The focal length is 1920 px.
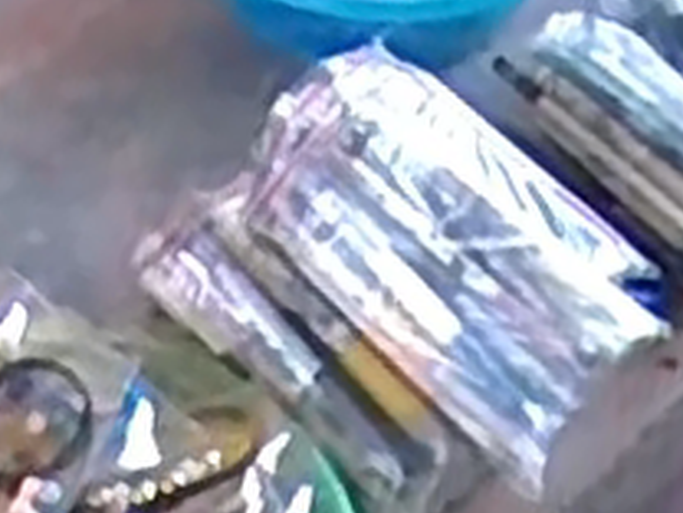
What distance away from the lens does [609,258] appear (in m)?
0.843

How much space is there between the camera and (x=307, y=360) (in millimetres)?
784

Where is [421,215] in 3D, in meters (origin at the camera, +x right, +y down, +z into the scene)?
(0.032, -0.017, 0.773)

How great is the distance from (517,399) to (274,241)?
11.8 centimetres

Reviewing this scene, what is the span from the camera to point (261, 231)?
790 millimetres

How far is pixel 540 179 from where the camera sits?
2.830 ft

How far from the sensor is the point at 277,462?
0.745m

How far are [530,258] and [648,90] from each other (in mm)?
185

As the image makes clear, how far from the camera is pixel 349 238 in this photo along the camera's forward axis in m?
0.770

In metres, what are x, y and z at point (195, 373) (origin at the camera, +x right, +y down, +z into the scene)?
(-0.059, 0.047, 0.786)

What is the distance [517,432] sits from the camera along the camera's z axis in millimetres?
771

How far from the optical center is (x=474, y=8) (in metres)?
0.956

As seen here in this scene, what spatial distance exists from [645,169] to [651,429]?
0.406 ft

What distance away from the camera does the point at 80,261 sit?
88.8 centimetres

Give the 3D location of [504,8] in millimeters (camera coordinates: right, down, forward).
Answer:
(82, -125, 963)

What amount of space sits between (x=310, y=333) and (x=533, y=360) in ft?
0.300
